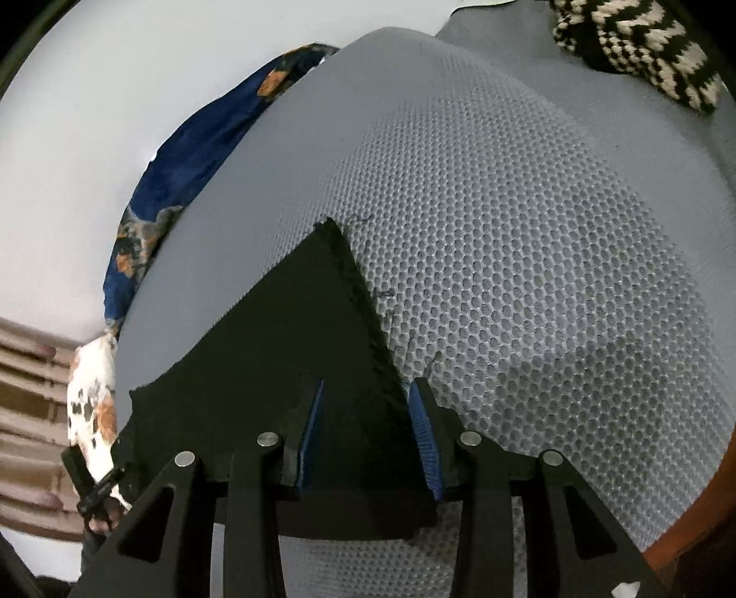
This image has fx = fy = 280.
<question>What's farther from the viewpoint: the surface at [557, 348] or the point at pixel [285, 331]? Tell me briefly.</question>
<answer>Probably the point at pixel [285, 331].</answer>
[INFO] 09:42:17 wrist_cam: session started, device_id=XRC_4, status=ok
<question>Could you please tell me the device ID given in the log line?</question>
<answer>The device ID is XRC_4.</answer>
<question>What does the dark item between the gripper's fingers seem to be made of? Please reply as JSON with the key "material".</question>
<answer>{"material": "fabric"}</answer>
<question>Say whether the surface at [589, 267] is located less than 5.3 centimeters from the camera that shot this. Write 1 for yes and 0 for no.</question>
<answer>0</answer>
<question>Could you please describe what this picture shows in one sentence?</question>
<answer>A gripper's two fingers are positioned over a dark, frayed-edged cloth lying on a large grey textured surface, with patterned fabrics around the edges.</answer>
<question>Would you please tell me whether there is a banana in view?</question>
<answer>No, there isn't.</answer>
